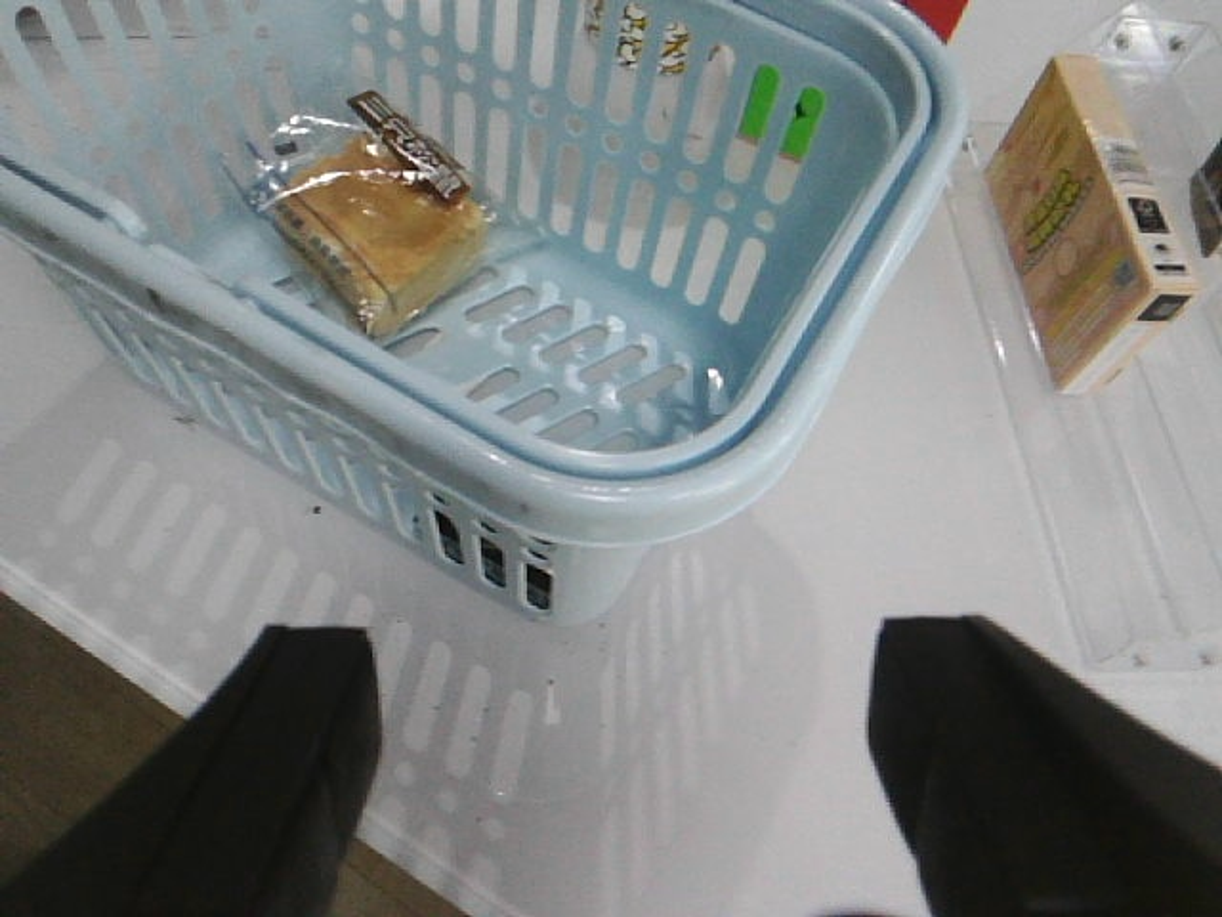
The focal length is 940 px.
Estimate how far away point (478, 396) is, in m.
0.44
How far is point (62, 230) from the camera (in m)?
0.24
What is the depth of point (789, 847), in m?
0.36
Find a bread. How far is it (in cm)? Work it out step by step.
Pixel: (384, 239)
Edge pixels: (328, 157), (442, 293)
Apparent size = √((442 − 328)² + (293 − 157)²) = 177 px
Real size ≈ 7.9 cm
Depth = focal length × real size ÷ apparent size = 940 × 7.9 ÷ 177 = 42.0 cm
